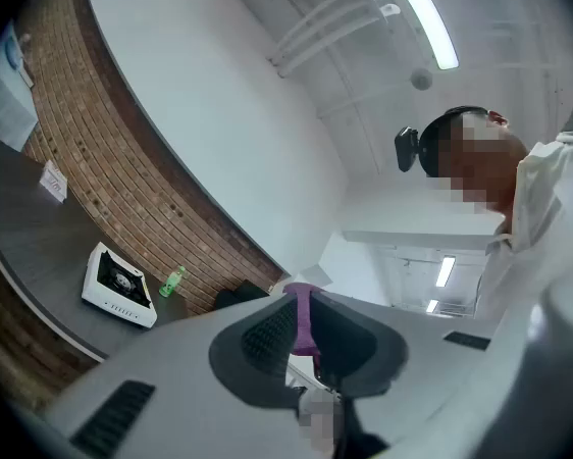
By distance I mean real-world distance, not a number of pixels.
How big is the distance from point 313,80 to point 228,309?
2249 mm

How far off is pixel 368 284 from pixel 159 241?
3225mm

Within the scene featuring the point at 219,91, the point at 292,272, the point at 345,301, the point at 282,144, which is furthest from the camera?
the point at 292,272

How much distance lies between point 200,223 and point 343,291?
1908mm

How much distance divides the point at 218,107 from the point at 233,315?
4.460 feet

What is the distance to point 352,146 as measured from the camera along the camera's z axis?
5.906 ft

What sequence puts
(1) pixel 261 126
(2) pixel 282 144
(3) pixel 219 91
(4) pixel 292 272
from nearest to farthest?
(3) pixel 219 91, (1) pixel 261 126, (2) pixel 282 144, (4) pixel 292 272

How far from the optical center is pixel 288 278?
153.3 centimetres

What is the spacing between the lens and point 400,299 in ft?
13.680

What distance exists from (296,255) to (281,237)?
26.8 centimetres

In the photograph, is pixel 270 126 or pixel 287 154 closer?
pixel 270 126

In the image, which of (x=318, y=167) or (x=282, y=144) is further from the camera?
(x=318, y=167)

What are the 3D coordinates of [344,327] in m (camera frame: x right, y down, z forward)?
(0.031, 0.055, 0.075)

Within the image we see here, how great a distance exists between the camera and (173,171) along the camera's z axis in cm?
91.8

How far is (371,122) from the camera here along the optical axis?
4.756 ft

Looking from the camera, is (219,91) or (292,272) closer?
(219,91)

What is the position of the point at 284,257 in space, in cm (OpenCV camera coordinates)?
(-1.6, 26.5, 144.7)

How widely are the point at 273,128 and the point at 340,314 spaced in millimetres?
1543

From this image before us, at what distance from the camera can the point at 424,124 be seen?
43.61 inches

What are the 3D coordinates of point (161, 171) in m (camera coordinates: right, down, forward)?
(-0.857, -0.374, 0.864)

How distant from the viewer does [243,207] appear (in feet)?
3.769

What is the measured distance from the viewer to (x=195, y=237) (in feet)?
3.485

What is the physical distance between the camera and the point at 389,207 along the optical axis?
4.793ft
